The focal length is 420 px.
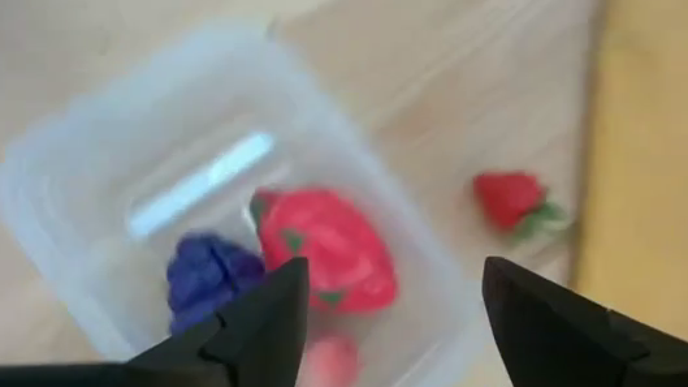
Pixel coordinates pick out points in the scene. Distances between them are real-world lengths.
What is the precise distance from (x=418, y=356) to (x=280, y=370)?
0.495ft

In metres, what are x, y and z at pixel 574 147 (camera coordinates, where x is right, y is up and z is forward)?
(0.140, 0.028, 0.249)

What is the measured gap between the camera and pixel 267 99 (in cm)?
22.7

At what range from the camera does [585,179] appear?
245mm

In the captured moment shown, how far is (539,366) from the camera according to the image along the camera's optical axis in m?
0.078

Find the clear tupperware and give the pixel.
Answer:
(113, 190)

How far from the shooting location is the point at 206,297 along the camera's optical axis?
0.164m

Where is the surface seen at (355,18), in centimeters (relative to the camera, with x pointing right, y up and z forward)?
(0.7, 10.0, 24.4)

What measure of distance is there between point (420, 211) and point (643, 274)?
0.449 feet

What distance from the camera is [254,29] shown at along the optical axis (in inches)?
9.21

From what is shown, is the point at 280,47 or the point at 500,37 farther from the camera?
the point at 500,37

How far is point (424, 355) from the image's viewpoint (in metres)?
0.213

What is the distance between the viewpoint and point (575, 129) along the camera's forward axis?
9.92 inches

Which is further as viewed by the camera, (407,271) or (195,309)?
(407,271)

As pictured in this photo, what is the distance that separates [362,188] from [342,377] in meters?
0.094

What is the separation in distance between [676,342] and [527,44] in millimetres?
237

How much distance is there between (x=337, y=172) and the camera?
0.225 metres

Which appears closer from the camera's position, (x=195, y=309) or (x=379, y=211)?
(x=195, y=309)
